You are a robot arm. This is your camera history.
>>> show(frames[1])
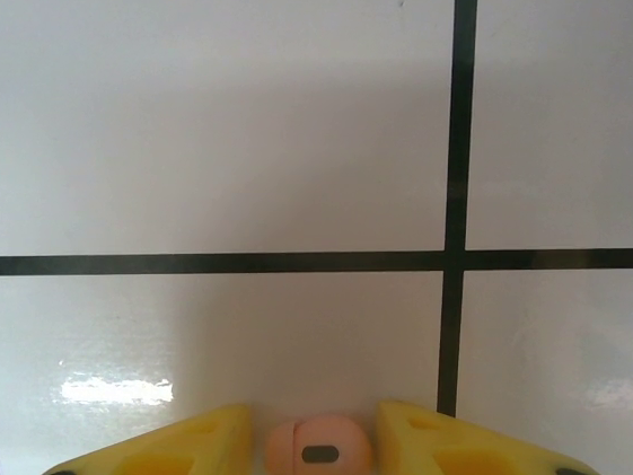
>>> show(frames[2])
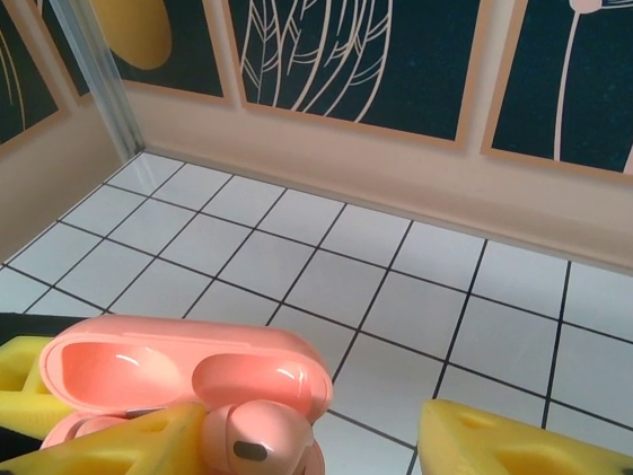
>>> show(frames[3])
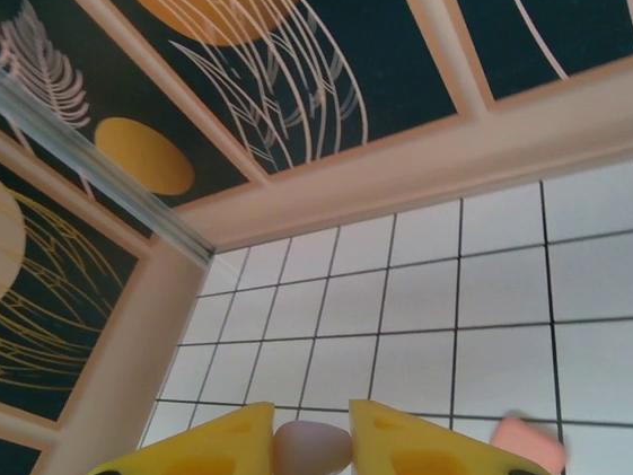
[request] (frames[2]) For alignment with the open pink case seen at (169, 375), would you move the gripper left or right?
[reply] left
